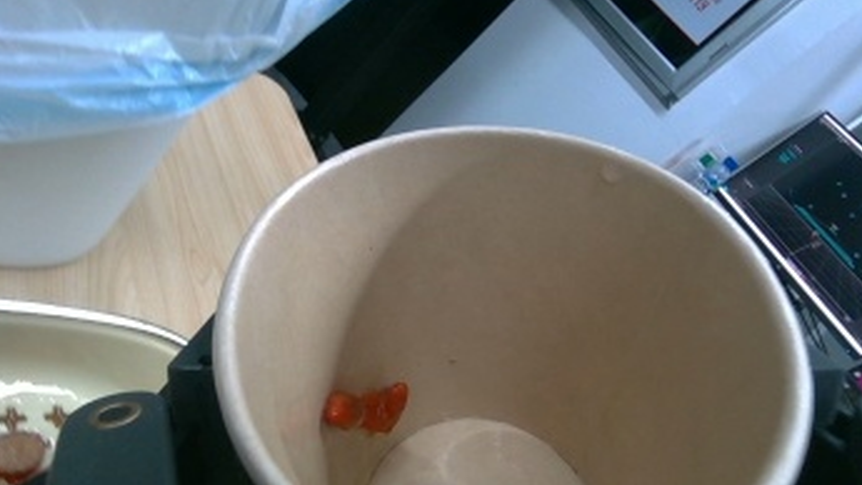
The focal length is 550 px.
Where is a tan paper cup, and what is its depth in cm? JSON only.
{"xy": [488, 263], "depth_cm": 11.6}
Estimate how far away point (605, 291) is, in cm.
10.5
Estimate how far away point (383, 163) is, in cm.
9.3
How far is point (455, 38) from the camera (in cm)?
157.1
